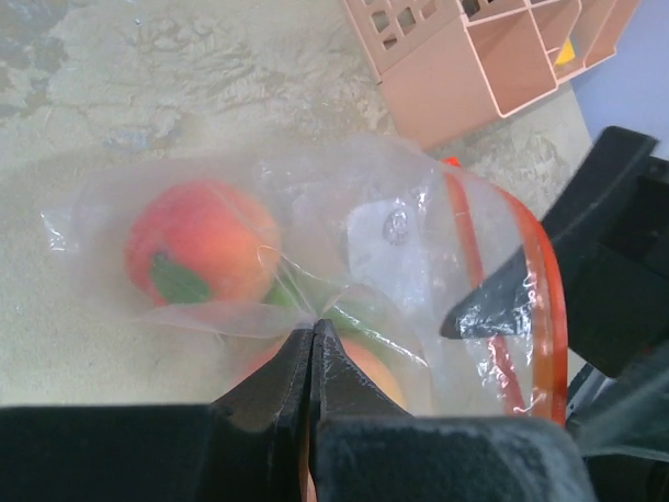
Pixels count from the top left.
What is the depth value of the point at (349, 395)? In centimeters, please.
8.2
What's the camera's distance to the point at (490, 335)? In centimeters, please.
17.0
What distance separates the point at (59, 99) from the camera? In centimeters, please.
22.2
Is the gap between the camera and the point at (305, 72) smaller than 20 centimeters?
no
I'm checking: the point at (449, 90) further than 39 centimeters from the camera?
no
